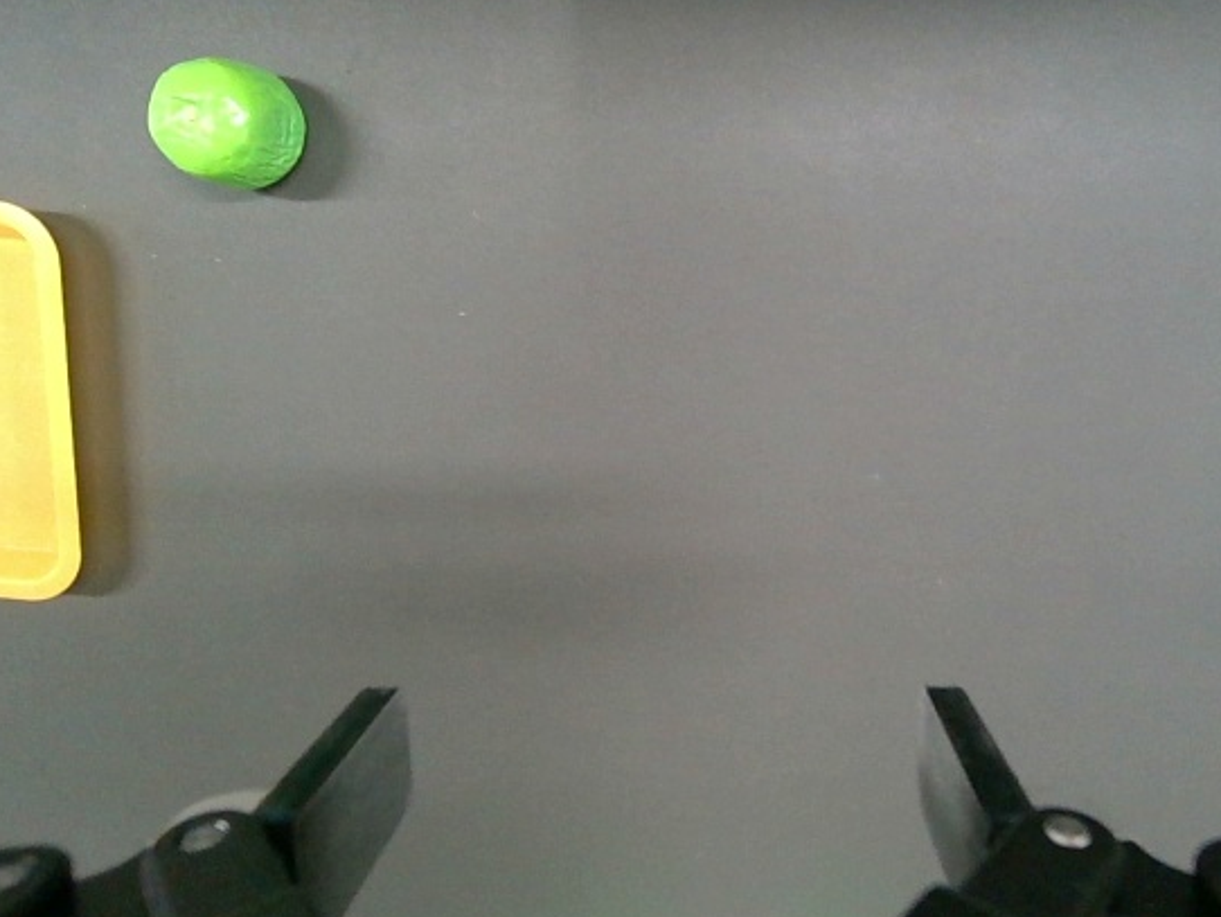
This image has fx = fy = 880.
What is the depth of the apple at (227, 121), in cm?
49.8
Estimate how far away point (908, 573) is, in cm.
58.9
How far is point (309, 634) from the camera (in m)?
0.614
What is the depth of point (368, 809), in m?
0.135
